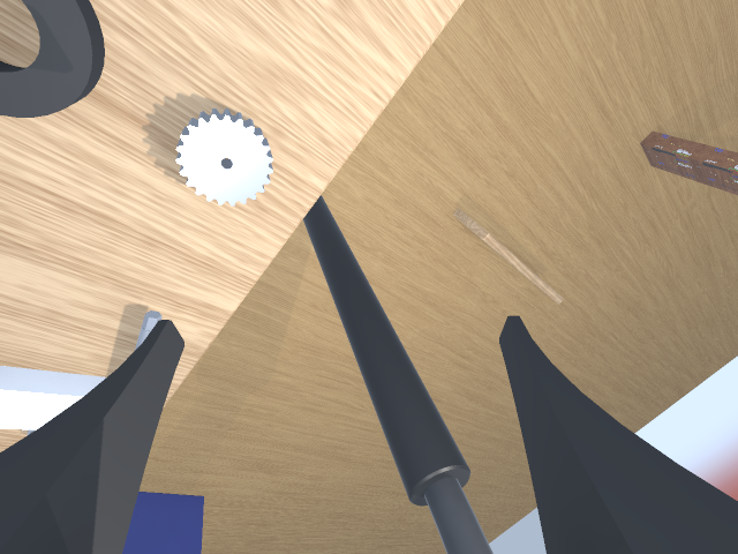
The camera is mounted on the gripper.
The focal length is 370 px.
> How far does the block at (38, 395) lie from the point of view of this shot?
226 millimeters
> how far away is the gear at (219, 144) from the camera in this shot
181 millimeters
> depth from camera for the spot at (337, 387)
1802 millimeters
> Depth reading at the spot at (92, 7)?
153 millimeters
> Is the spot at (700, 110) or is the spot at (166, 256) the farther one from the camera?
the spot at (700, 110)
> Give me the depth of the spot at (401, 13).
189 millimeters
